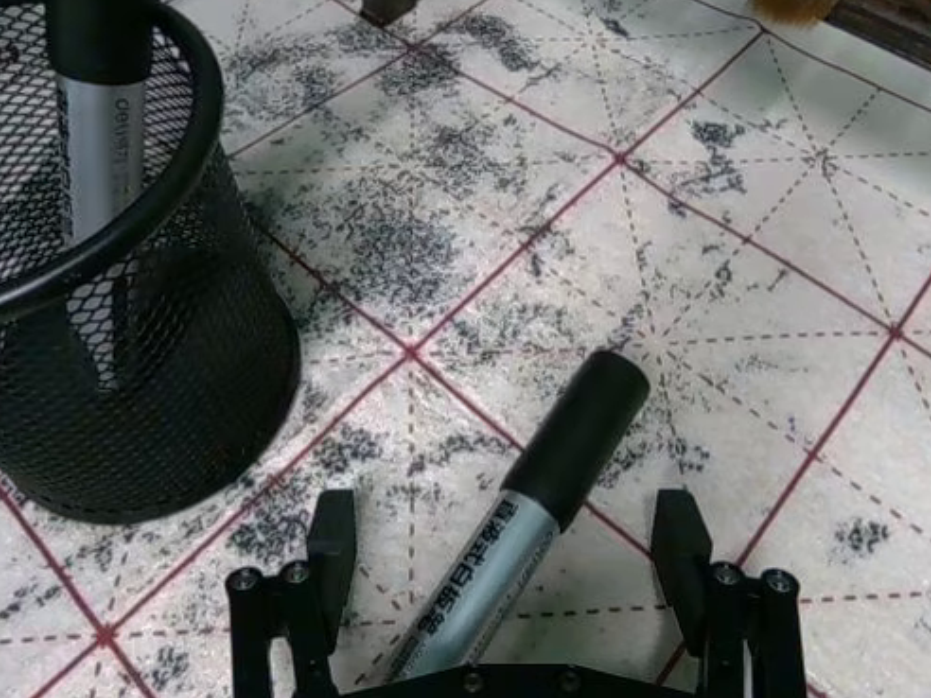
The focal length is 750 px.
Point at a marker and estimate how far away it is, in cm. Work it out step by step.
Location: (547, 485)
Opposite edges: (490, 509), (547, 547)
Size in pixels = sqrt((547 - 490)**2 + (547 - 509)**2) = 69 px
Physical size ~ 1.6 cm
Depth = focal length * physical size / size in pixels = 750 * 1.6 / 69 = 17.4 cm
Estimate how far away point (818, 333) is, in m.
0.217
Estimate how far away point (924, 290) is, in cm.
22.5
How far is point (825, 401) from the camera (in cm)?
20.4
